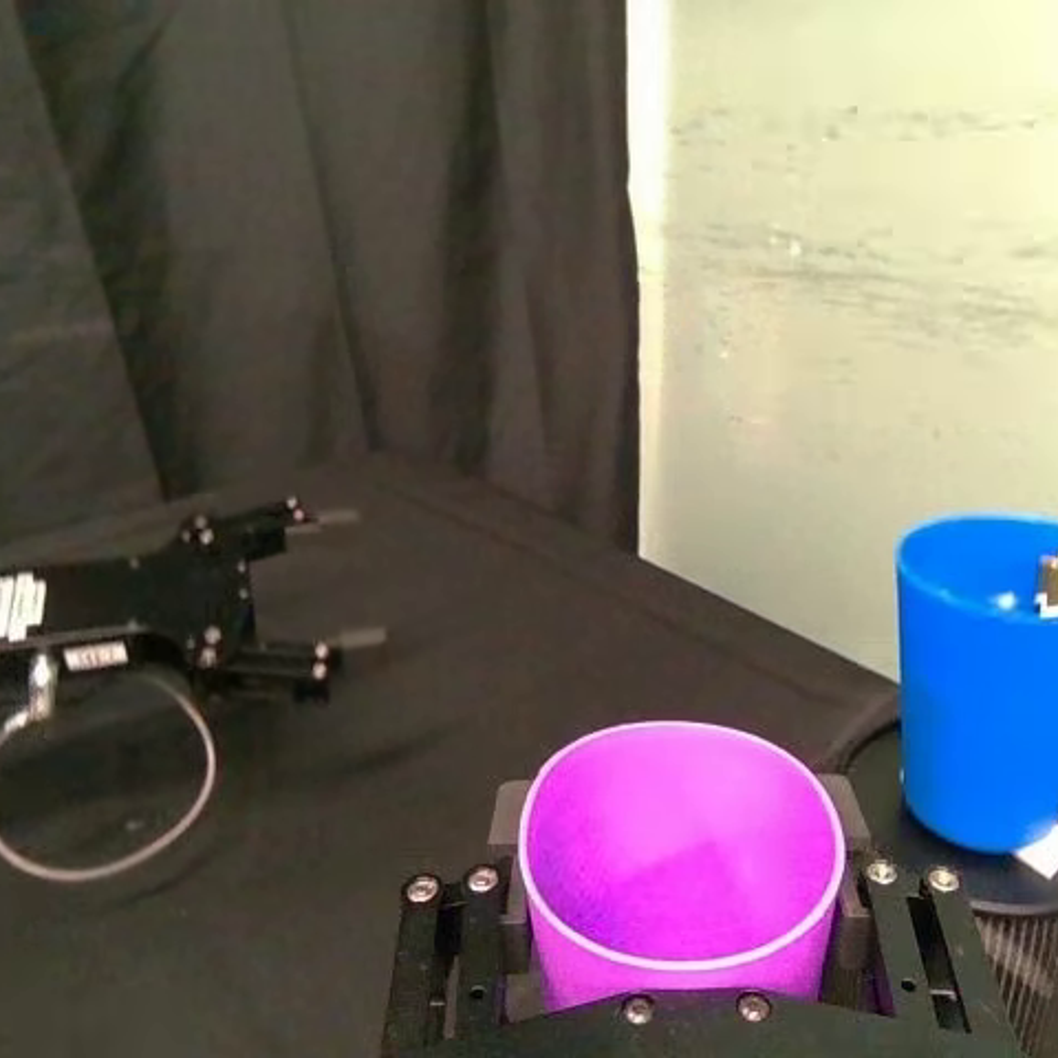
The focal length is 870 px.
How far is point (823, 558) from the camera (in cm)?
89.9
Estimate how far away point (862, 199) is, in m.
0.74
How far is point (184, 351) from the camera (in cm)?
75.6
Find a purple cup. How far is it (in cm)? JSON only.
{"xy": [682, 847], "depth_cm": 16.6}
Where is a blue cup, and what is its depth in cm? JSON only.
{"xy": [1003, 684], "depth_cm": 21.4}
